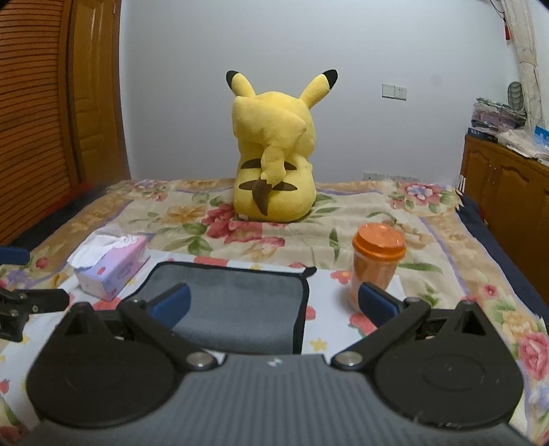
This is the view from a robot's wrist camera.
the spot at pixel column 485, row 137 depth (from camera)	1.13 m
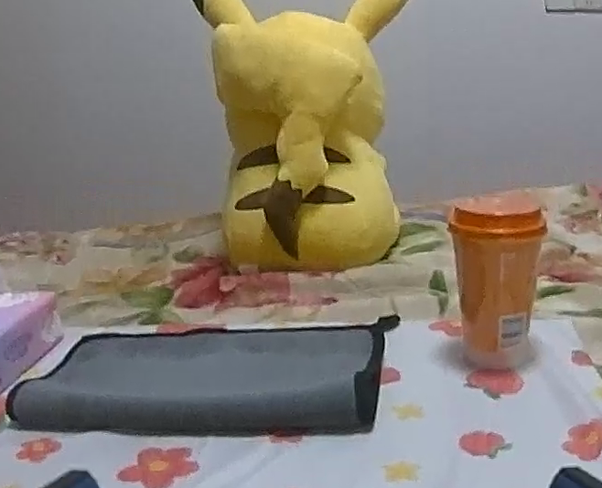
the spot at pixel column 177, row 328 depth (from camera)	0.68 m
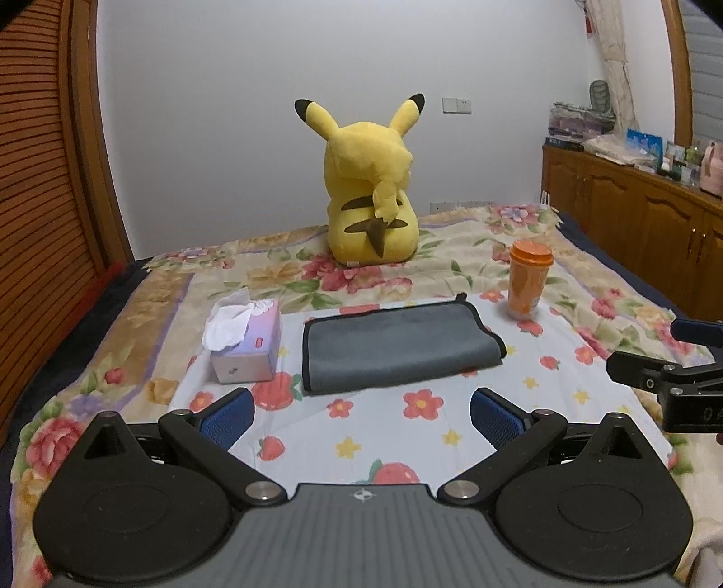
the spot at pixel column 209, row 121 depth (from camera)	1.39 m
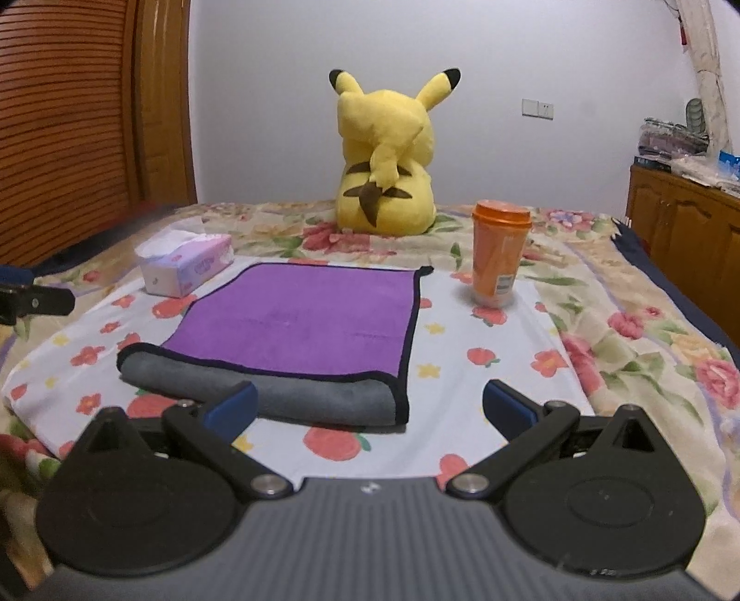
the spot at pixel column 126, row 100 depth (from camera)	0.71 m
